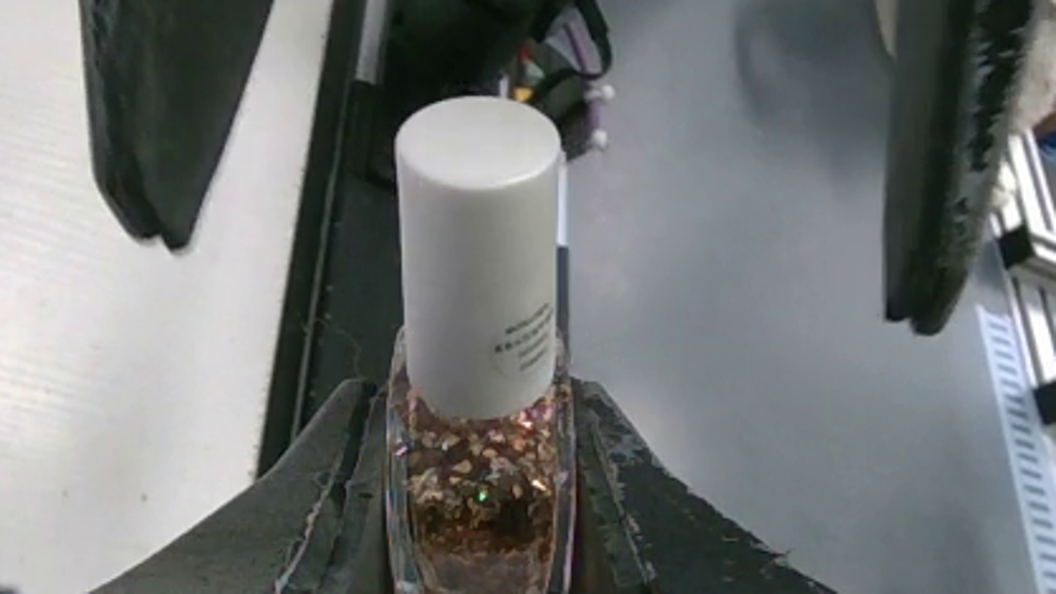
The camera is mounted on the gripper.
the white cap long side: 1.3 inches
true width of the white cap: 0.6 inches
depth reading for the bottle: 4.6 inches
